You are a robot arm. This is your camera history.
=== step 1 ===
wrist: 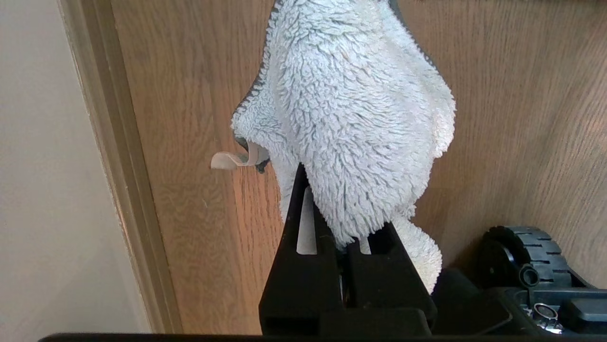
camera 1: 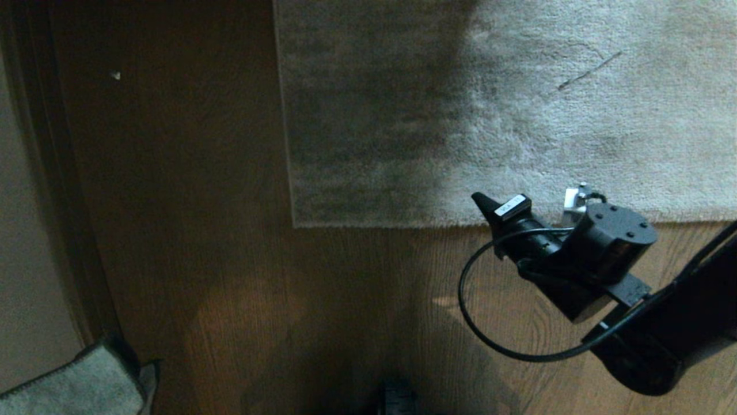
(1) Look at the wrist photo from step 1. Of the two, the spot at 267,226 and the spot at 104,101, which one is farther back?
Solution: The spot at 267,226
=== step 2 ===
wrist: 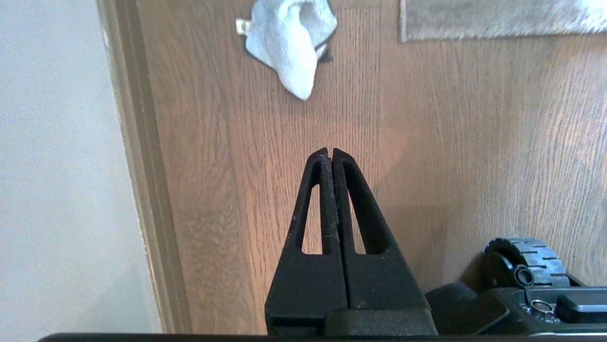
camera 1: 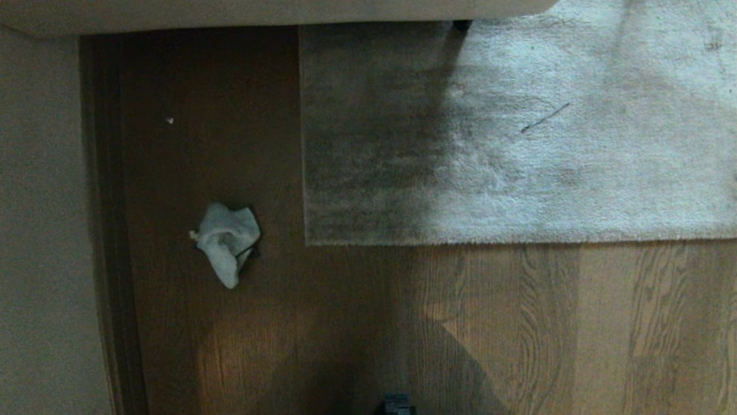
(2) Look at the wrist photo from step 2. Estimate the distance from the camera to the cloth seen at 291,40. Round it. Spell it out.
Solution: Forty-one centimetres
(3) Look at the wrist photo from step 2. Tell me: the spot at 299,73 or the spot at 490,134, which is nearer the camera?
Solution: The spot at 299,73
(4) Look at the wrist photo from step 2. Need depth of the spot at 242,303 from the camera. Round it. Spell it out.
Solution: Sixty-one centimetres
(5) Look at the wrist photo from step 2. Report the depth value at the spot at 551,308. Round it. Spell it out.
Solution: Thirty-six centimetres
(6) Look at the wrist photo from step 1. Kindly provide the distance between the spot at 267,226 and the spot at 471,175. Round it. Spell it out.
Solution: Thirty-five centimetres
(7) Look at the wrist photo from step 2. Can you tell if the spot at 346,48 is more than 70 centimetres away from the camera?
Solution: No
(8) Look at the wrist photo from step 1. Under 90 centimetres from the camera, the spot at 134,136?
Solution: Yes
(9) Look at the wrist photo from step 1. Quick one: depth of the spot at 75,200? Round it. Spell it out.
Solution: Thirty-six centimetres
